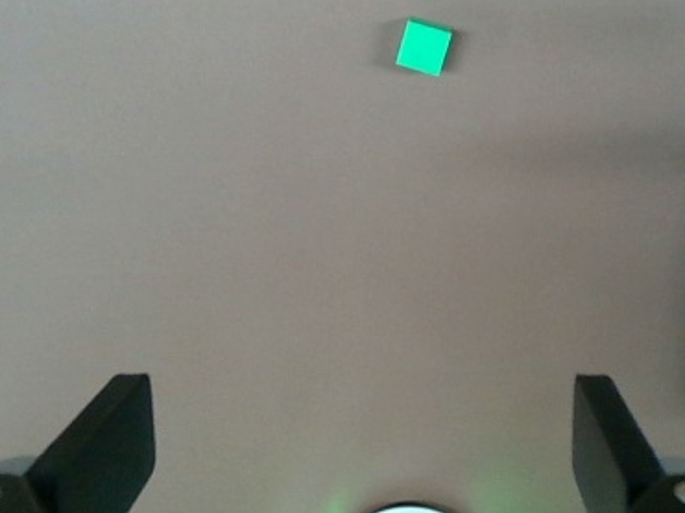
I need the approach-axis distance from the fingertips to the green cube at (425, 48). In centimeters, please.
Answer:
Looks like 39.5cm.
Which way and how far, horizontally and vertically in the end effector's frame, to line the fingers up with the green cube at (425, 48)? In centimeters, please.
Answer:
It's 2.2cm right and 10.7cm up in the gripper's frame.
